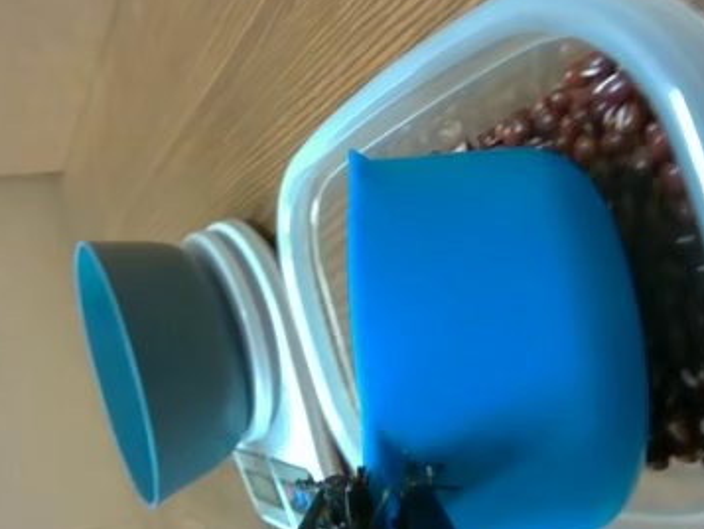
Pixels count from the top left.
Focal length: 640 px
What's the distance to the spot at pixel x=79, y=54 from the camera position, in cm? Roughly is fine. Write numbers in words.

seventy-three centimetres

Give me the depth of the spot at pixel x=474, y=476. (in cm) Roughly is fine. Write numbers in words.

ten centimetres

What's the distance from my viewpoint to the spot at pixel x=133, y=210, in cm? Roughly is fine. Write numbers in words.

seventy-two centimetres

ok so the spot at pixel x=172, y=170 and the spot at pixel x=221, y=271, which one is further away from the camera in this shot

the spot at pixel x=172, y=170

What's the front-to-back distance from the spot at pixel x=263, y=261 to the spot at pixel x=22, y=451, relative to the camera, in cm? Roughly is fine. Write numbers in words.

seventy-one centimetres

